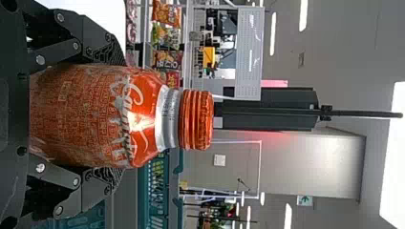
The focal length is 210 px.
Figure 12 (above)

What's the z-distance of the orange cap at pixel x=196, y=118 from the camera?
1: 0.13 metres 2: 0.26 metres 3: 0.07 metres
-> 1
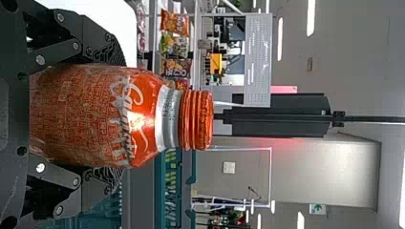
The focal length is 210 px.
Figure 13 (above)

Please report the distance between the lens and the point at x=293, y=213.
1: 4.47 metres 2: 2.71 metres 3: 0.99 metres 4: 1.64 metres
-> 1
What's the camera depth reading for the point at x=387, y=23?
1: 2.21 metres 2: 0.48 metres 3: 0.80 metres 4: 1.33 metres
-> 1
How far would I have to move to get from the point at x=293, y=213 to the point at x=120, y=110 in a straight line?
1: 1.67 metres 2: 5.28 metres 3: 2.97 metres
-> 2
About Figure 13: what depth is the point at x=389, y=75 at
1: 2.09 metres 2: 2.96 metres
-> 1
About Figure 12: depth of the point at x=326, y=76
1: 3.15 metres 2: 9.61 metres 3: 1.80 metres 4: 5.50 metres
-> 1
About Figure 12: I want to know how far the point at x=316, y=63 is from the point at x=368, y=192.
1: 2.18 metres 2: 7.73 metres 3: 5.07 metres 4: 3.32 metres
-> 1
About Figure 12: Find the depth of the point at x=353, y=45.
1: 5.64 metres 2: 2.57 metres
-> 2
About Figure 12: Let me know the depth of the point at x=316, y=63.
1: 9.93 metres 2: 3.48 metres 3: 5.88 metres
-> 2
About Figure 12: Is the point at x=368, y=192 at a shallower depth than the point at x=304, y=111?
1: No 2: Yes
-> 1
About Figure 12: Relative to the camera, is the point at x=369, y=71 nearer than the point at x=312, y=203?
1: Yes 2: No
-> 1
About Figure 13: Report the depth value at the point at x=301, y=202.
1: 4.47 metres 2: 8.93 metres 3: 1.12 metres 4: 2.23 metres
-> 4
